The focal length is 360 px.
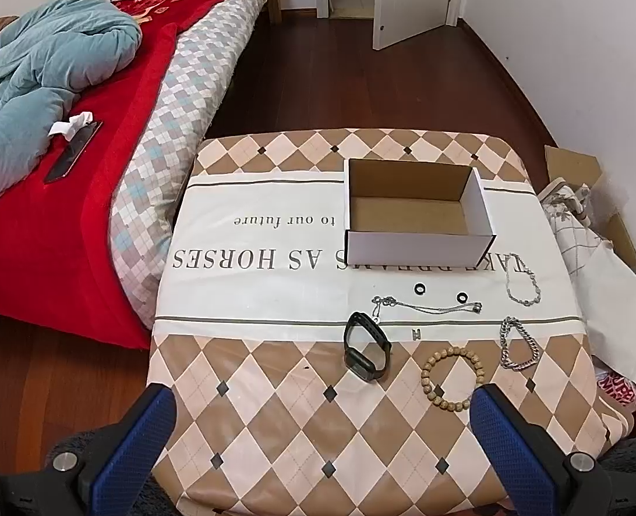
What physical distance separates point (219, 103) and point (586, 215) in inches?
40.46

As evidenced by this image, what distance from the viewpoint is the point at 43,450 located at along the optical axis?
27.24 inches

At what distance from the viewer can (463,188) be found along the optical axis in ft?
1.590

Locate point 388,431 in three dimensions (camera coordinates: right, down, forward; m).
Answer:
(0.075, 0.183, 0.343)

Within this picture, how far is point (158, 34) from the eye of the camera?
0.785m

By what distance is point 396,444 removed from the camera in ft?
1.097

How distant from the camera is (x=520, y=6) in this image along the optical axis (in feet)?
3.885

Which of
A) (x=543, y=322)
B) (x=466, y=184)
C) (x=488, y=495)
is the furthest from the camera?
(x=466, y=184)

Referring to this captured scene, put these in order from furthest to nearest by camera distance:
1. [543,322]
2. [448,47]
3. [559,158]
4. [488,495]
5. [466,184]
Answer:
1. [448,47]
2. [559,158]
3. [466,184]
4. [543,322]
5. [488,495]

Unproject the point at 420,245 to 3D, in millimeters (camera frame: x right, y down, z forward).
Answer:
(120, -15, 411)

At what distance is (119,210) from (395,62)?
1.625 meters

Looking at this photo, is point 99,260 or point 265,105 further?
point 265,105

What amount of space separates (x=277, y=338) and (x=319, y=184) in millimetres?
246

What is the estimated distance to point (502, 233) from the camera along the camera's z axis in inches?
18.73

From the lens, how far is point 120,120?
1.930 ft

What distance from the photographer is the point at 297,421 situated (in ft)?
1.157

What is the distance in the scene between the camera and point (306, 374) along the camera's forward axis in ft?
1.249

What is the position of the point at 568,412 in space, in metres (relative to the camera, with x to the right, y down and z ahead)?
(0.311, 0.186, 0.331)

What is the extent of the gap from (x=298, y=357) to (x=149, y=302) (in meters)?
0.308

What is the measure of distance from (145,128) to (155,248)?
0.262 m

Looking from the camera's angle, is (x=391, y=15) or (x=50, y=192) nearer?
(x=50, y=192)

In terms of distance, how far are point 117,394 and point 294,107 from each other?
1.233m

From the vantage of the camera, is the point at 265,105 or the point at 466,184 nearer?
the point at 466,184
